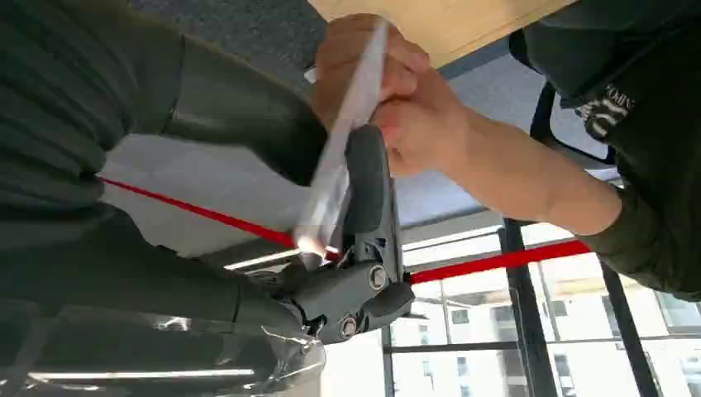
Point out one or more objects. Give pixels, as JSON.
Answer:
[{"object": "card", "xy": [343, 145]}]

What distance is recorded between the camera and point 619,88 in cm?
75.6

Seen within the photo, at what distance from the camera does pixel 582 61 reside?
2.549 ft

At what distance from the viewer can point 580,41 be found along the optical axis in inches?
29.35

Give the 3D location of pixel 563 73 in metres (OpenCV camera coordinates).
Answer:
(0.484, -0.292, 0.808)

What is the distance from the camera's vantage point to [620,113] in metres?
0.755

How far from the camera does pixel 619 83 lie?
0.757m

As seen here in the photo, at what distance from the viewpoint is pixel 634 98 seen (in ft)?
2.369

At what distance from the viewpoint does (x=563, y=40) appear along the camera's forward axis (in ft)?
2.453

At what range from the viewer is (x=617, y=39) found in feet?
2.428
